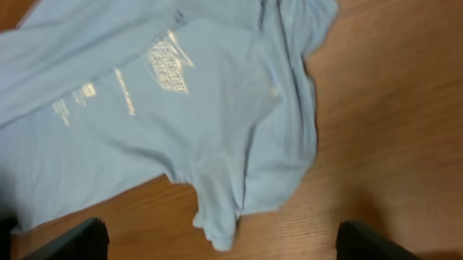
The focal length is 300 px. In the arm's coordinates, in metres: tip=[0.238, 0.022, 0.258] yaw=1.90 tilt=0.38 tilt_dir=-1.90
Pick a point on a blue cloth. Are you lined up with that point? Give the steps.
Blue cloth: at (144, 84)
Where the gripper would land: (292, 111)
Gap right in the image ≈ -0.191 m
Gap up in the image ≈ 0.025 m
Image right, in the arm's axes = (cos(yaw), sin(yaw)) = (cos(1.90), sin(1.90)) = (-0.323, 0.946)
Image up, in the arm's axes = (-sin(yaw), cos(yaw)) = (-0.946, -0.323)
Move = gap right × image right + gap up × image up = -0.191 × (-0.323, 0.946) + 0.025 × (-0.946, -0.323) = (0.038, -0.189) m
Target = tip + move = (0.238, 0.022) + (0.038, -0.189) = (0.276, -0.167) m
Distance to move = √(0.038² + (-0.189)²) = 0.193 m
Lined up (within 0.02 m)? 0.193 ≥ 0.02, so no
